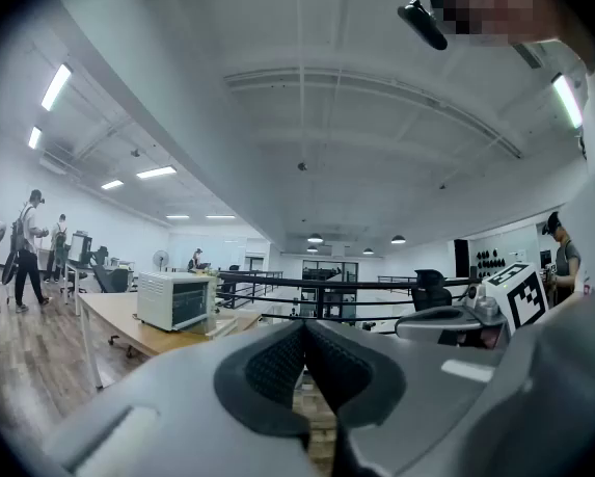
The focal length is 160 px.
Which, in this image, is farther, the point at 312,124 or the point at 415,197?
the point at 415,197

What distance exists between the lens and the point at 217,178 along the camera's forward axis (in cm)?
193.9

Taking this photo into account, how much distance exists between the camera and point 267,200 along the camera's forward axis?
422.6 cm

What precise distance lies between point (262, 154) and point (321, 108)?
5.184ft

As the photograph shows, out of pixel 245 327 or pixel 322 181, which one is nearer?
pixel 245 327

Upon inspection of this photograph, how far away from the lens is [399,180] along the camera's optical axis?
3428mm

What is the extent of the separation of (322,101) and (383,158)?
178.7cm

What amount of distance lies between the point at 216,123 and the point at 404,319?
8.112 ft

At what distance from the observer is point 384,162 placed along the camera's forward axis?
9.900ft

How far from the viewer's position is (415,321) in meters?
0.153

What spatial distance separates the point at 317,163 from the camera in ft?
11.019

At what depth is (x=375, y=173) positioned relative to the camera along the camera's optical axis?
3379 mm

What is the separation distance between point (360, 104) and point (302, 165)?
1391mm

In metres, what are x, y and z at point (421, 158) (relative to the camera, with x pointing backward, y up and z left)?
(-2.633, 1.762, -2.644)

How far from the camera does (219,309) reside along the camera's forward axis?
3.648 ft

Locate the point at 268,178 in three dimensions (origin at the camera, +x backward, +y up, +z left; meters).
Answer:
(-3.987, 1.597, 0.773)

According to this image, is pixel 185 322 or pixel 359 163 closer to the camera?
pixel 185 322

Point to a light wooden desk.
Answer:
(117, 316)
